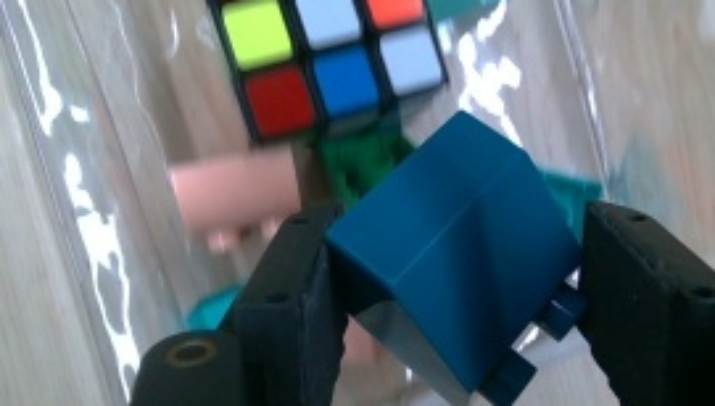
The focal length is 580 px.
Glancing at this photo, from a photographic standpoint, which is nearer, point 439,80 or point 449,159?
point 449,159

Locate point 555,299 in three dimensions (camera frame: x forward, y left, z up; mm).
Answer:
(90, -32, -16)

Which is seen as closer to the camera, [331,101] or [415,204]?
[415,204]

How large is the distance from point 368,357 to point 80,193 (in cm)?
11.1

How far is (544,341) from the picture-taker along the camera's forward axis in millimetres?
215

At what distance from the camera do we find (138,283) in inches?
7.80

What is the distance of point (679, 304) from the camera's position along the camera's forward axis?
0.06 meters

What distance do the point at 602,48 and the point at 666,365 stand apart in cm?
19.1

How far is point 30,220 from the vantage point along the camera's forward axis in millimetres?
194

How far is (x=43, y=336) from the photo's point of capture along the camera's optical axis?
0.19 metres

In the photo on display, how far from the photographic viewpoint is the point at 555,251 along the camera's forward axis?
0.294 feet

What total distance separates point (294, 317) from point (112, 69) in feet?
0.53

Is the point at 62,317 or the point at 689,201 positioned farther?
the point at 689,201

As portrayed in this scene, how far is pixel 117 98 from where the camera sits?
19.8cm

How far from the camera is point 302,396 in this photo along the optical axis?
0.07 metres

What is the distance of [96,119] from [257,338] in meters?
0.15

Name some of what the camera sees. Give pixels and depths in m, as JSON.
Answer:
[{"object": "blue brick", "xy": [452, 246], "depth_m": 0.082}, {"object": "pink brick", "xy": [225, 196], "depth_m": 0.159}]

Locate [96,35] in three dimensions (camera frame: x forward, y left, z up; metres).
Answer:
(0.197, 0.085, 0.055)
